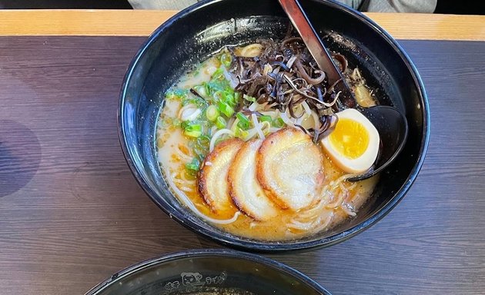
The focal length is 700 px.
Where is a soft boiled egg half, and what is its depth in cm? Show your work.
Position in the image: (352, 142)
Opposite edges: (349, 108), (355, 172)
Span in pixels = √((355 − 349)² + (172 − 108)²) = 64 px
Real span ≈ 4.9 cm
Distance from the camera = focal length × real span / span in pixels = 700 × 4.9 / 64 = 53.6 cm
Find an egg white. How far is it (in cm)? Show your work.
Position in the image: (365, 156)
Opposite edges: (350, 172), (359, 112)
Span in pixels = √((359 − 350)² + (172 − 112)²) = 61 px
Real span ≈ 4.6 cm
Distance from the camera = focal length × real span / span in pixels = 700 × 4.6 / 61 = 52.8 cm
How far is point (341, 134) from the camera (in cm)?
53.6
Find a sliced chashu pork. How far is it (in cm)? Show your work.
Position in the image: (289, 168)
Opposite edges: (282, 129), (297, 210)
Span in pixels = √((297 − 282)² + (210 − 129)²) = 82 px
Real span ≈ 6.1 cm
Distance from the camera = focal length × real span / span in pixels = 700 × 6.1 / 82 = 52.1 cm
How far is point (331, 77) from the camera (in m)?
0.563
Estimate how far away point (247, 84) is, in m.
0.561
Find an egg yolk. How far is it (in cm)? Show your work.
Position in the image: (349, 138)
Opposite edges: (337, 122), (362, 154)
Span in pixels = √((362 − 337)² + (154 − 122)²) = 41 px
Real span ≈ 3.0 cm
Distance from the camera = focal length × real span / span in pixels = 700 × 3.0 / 41 = 51.2 cm
